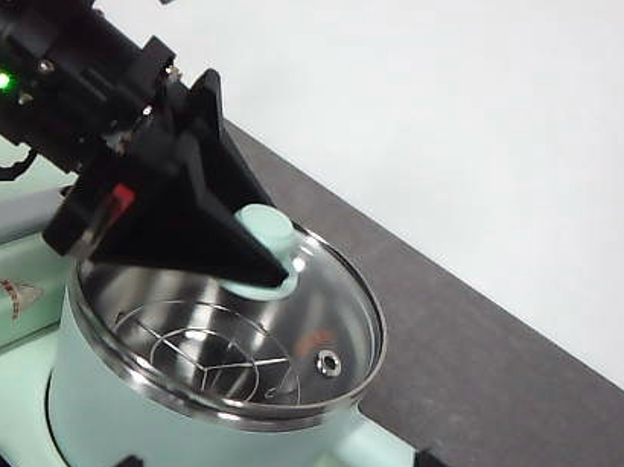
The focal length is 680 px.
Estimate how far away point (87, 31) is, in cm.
26.4
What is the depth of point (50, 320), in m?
0.394
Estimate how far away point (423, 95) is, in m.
0.693
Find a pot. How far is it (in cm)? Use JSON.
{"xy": [215, 435], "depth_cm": 28.8}
